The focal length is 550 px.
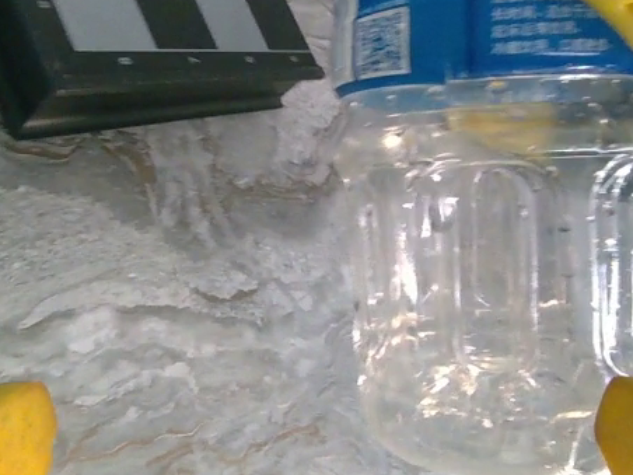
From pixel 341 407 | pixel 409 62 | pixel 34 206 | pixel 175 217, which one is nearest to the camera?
pixel 409 62

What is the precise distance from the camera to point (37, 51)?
20.1 centimetres

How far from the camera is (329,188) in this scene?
0.37m

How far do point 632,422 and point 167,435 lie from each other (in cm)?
19.2

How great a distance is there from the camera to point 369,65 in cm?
9.8

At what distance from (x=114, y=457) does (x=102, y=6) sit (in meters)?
0.19

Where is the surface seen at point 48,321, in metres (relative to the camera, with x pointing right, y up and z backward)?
(-0.104, -0.032, -0.214)

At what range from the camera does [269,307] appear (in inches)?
11.73

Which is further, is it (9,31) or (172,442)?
(172,442)

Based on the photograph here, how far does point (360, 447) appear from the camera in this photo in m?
0.31

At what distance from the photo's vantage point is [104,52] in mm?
223

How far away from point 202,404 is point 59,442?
0.06m

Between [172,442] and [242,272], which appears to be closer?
[172,442]

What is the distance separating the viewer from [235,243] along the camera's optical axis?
0.30 m

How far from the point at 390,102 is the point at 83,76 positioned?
0.16 metres

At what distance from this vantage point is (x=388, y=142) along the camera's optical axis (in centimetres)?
10.0

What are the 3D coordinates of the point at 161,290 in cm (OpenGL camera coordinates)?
(-7.1, -2.4, -25.4)
